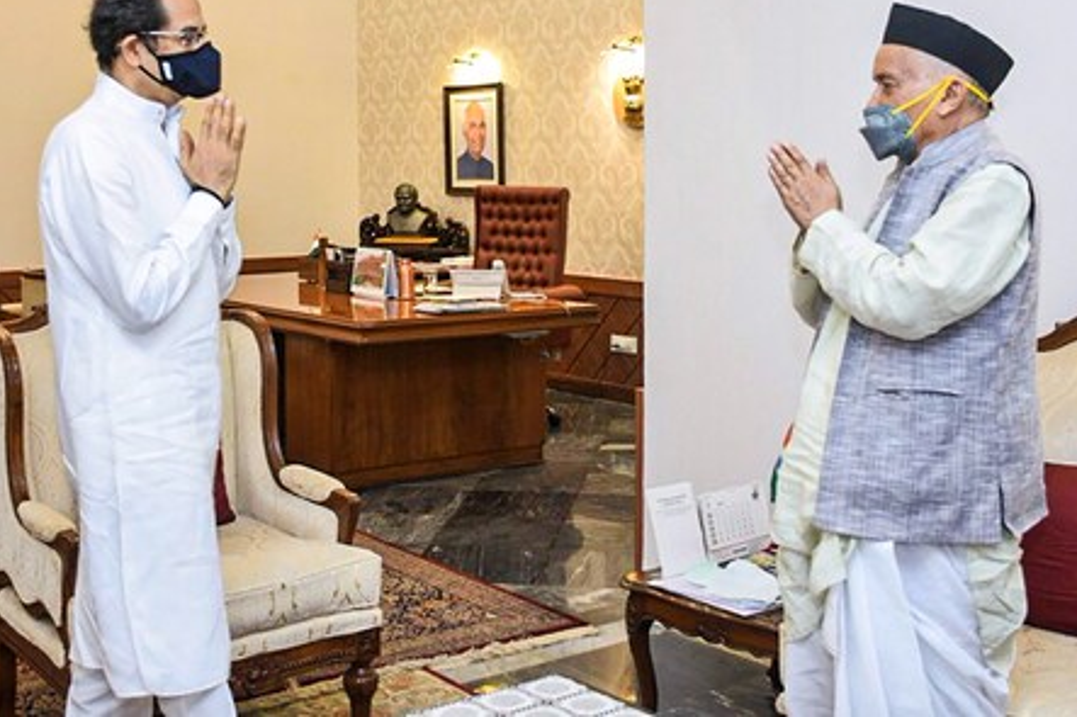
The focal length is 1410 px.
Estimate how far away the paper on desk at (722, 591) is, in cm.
332.0
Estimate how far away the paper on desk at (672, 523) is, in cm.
344.9
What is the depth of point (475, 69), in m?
9.656
